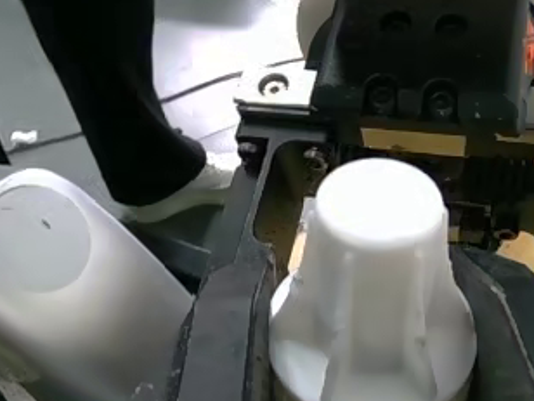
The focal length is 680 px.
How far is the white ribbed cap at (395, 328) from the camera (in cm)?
8.5
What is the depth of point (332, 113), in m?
0.129
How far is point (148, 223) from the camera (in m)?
1.078
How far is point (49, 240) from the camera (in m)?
0.285
